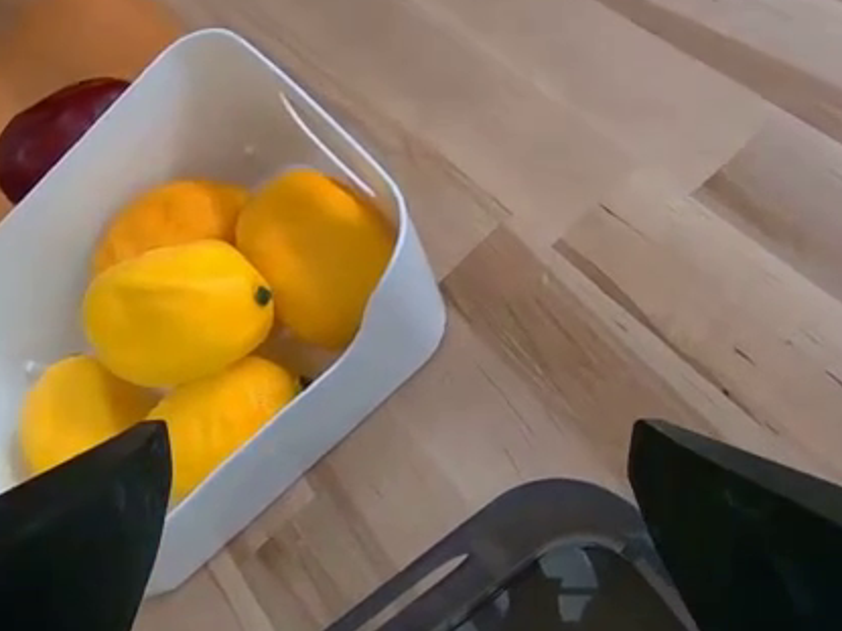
The real-world width of the yellow lemon at (179, 307) is close to 2.4 inches.
Seen from the camera, the yellow lemon at (179, 307) lies at a depth of 8.2 inches.
